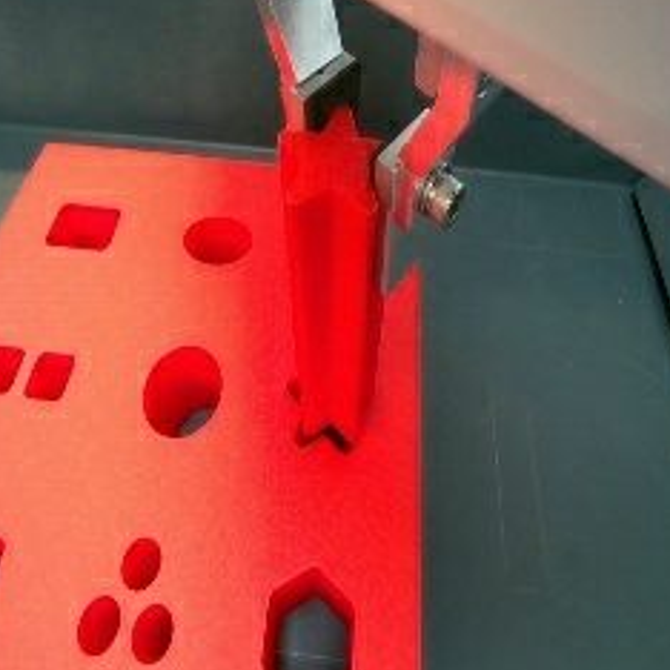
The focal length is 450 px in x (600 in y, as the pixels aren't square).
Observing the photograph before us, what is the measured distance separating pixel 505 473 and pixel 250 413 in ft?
0.460

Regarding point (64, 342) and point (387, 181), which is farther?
point (64, 342)

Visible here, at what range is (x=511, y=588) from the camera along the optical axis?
0.715 feet

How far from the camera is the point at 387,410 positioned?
201 mm

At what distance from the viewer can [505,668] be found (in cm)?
20.4

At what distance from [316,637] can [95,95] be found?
12.60 inches

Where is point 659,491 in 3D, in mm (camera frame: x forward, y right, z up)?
(241, 176, -64)

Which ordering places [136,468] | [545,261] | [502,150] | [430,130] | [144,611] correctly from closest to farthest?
[430,130] → [144,611] → [136,468] → [545,261] → [502,150]

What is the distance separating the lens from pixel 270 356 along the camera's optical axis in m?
0.211

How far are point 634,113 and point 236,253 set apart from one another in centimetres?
22.1

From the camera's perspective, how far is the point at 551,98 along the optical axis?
0.220 ft

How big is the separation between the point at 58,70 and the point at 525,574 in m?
0.391

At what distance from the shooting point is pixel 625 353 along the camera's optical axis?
27.6 centimetres

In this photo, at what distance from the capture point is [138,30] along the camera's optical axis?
301 millimetres

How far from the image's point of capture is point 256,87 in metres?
0.320

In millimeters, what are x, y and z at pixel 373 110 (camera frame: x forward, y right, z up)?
(322, 28, 123)

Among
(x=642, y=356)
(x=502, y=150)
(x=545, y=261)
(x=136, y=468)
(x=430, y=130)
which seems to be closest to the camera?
(x=430, y=130)

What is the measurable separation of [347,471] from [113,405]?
0.349 feet

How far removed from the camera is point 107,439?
0.192m

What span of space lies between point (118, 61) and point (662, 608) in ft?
1.349

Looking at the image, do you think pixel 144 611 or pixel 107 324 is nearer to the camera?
pixel 144 611

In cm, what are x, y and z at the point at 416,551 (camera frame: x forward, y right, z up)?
(17.7, 3.2, -6.4)

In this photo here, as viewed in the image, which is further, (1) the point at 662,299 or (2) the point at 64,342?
(1) the point at 662,299
